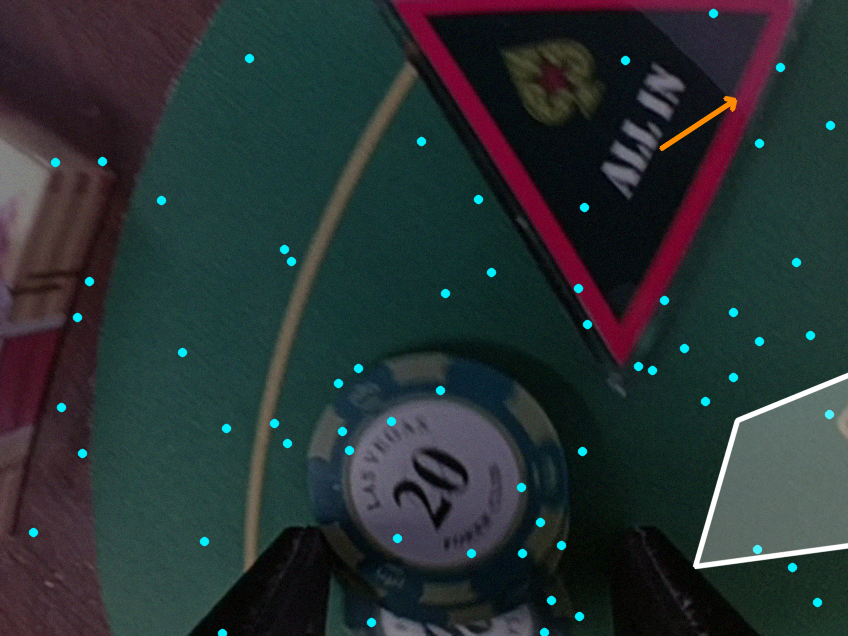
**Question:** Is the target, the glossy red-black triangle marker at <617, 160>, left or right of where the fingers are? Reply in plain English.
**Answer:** The lateral correction needed for the glossy red-black triangle marker at <617, 160> is to the right.

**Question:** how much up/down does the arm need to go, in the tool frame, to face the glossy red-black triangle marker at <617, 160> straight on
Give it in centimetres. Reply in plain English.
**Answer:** In gripper coordinates, the vertical delta from the gripper's pointing axis to the glossy red-black triangle marker at <617, 160> is 6.2 cm up.

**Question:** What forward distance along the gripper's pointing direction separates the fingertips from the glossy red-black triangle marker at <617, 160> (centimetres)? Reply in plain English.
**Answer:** The remaining forward travel before the fingers are even with the glossy red-black triangle marker at <617, 160> is 1.8 cm.

